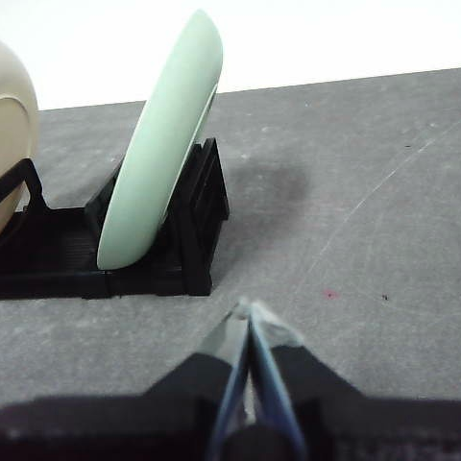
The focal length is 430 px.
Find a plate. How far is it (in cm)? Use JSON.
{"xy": [176, 110], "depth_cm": 24.1}
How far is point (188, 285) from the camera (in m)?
0.321
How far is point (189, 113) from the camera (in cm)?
25.0
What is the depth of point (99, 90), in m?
0.783
